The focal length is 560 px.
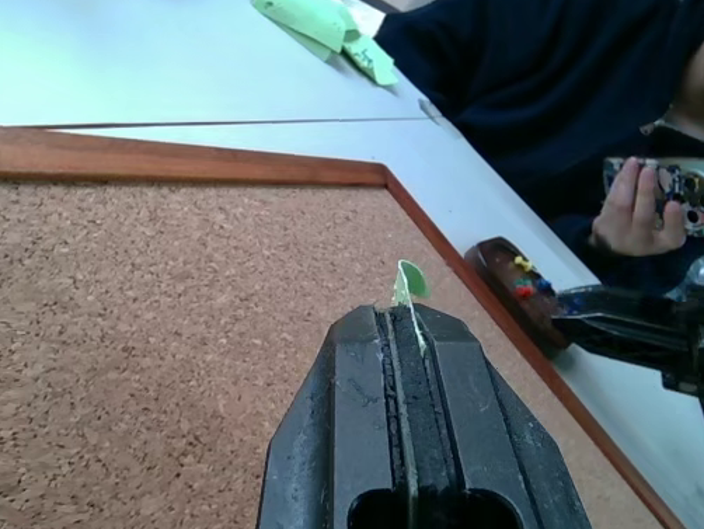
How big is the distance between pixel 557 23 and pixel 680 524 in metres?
0.68

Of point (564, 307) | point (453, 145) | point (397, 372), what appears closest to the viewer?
point (397, 372)

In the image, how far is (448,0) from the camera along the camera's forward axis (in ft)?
2.65

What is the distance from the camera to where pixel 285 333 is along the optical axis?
179 mm

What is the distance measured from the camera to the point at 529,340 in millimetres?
307

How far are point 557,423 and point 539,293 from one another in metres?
0.11

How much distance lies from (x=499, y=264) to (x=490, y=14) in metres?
0.55

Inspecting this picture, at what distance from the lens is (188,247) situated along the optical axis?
0.18 m

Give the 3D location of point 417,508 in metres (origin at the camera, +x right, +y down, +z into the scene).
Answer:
(0.007, 0.026, 0.057)

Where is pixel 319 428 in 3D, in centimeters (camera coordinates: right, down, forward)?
(-0.4, 2.0, 6.6)

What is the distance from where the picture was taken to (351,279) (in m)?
0.23

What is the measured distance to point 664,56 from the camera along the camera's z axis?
73.7cm

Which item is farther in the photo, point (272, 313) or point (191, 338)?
point (272, 313)

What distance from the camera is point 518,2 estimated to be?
77.8 cm

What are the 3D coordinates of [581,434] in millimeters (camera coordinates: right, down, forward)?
(118, 88, 282)

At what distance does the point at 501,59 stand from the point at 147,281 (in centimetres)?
74.3

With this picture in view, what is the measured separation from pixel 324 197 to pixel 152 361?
0.15m

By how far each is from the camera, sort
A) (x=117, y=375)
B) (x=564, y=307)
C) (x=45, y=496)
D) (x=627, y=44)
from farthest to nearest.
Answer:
(x=627, y=44), (x=564, y=307), (x=117, y=375), (x=45, y=496)

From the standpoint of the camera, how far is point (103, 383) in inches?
4.89

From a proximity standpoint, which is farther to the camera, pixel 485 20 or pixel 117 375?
pixel 485 20

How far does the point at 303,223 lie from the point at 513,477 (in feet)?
0.60

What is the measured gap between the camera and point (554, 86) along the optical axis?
77.6 centimetres

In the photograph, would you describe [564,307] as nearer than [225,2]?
Yes
